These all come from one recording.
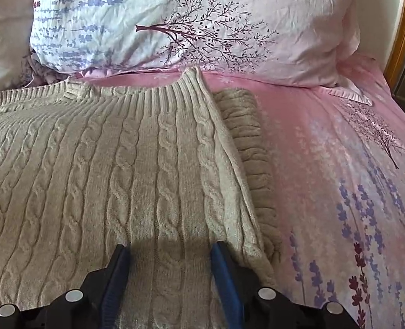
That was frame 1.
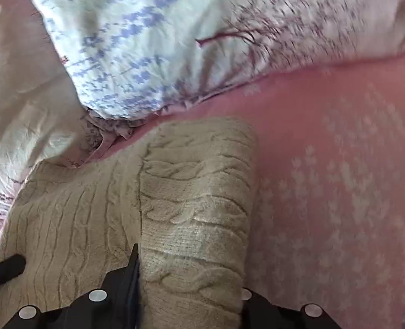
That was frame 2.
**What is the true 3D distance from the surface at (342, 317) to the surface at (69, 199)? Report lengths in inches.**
7.8 inches

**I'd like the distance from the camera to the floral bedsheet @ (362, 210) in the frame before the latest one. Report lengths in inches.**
6.2 inches

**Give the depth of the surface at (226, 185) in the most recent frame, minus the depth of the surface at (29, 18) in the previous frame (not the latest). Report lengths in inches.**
-3.7 inches

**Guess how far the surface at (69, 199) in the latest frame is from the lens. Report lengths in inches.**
6.4 inches

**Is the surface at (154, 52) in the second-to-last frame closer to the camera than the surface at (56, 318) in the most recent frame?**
no

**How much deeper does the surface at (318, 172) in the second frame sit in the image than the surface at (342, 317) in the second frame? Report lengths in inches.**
2.1 inches

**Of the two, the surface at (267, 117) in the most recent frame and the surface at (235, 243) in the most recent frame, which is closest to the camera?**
the surface at (235, 243) in the most recent frame

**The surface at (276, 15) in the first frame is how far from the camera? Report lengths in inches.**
7.7 inches

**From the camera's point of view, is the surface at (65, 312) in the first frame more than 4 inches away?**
no

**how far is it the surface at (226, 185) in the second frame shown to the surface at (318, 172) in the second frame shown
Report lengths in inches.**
2.7 inches

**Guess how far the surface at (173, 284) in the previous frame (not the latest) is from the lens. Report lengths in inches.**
3.8 inches

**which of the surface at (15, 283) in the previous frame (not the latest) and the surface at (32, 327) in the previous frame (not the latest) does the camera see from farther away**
the surface at (15, 283) in the previous frame (not the latest)

